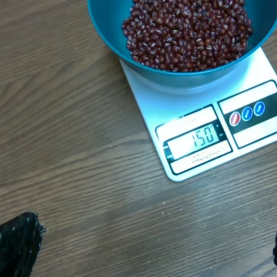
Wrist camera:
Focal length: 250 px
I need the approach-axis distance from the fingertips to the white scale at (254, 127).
Around 6.9 in to go.
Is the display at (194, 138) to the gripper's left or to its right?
Pretty sure it's right.
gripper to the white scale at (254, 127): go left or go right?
Right.
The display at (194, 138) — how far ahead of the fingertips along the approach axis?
6.6 in along the approach axis.
